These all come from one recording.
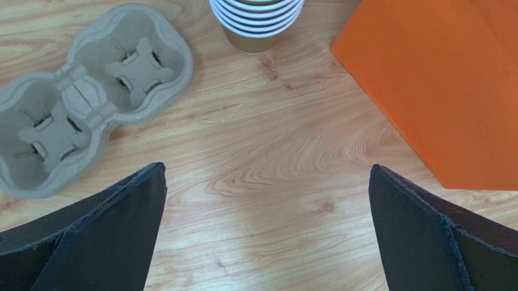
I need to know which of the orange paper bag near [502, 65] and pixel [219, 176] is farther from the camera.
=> pixel [219, 176]
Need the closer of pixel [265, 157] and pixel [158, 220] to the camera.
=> pixel [158, 220]
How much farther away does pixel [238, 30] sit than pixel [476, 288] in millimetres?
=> 259
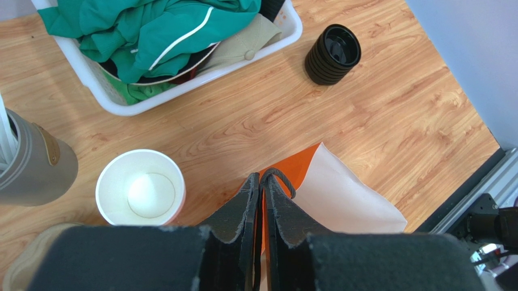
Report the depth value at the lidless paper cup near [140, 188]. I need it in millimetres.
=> 358
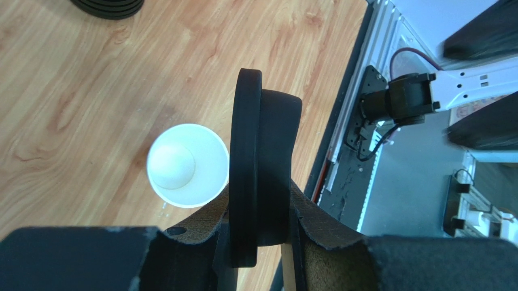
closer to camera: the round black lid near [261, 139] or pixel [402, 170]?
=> round black lid near [261, 139]
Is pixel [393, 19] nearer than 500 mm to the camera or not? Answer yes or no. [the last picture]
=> no
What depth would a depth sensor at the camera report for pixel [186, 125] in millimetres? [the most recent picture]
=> 279
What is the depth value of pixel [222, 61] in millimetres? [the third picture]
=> 405
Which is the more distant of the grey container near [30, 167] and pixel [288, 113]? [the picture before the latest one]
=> pixel [288, 113]
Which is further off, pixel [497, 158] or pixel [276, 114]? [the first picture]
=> pixel [276, 114]
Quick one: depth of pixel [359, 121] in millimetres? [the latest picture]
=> 548
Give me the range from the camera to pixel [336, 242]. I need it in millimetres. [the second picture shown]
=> 32
